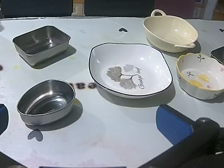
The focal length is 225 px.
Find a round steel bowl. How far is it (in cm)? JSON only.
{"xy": [47, 101], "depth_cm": 45.8}
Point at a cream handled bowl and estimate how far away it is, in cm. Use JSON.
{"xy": [170, 30], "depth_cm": 71.0}
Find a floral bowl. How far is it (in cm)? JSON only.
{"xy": [202, 80], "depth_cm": 51.6}
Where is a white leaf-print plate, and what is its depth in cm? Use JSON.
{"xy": [129, 69], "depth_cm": 56.4}
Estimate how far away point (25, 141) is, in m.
0.38
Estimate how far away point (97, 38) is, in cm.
69.2
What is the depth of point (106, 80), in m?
0.53
